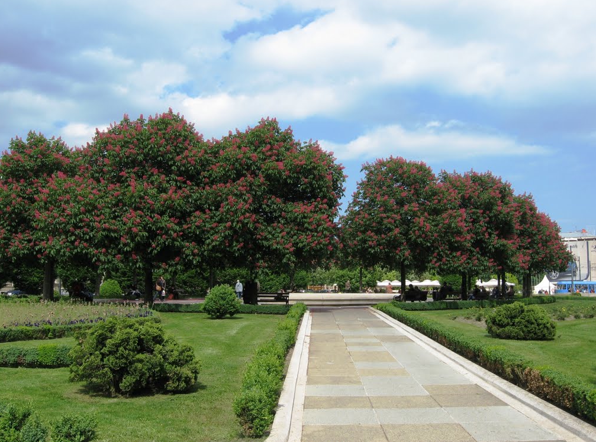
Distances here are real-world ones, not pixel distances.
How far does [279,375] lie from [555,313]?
1978 centimetres

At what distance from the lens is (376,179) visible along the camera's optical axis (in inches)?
1194

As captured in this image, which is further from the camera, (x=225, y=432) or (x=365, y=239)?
(x=365, y=239)

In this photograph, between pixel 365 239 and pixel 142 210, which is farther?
pixel 365 239

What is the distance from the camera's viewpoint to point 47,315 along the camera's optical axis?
16207 mm

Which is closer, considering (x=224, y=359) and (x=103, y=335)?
(x=103, y=335)

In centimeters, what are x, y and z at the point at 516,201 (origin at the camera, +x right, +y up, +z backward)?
(1523, 138, -3668)

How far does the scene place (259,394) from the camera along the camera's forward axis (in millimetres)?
6993

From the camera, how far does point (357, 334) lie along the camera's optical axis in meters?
17.6

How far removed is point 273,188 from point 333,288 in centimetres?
4581

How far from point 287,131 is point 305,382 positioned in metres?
18.0

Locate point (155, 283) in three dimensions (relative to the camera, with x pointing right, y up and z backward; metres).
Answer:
(-12.87, -5.68, -47.39)

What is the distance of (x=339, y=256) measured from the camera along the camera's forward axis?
102 feet

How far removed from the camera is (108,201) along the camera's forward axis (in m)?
23.6

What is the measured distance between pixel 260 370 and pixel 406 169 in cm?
2316

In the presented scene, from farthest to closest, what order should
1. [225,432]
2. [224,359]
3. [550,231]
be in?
[550,231] > [224,359] > [225,432]

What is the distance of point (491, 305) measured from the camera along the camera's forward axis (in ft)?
102

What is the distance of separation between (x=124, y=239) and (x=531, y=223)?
1127 inches

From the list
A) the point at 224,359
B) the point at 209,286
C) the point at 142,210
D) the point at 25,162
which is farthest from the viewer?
the point at 209,286

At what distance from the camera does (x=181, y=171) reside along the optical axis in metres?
24.8

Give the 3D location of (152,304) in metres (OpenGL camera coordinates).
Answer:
(-7.36, -4.23, -26.57)

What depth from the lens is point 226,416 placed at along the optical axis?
7805mm

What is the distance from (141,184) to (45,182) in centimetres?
789
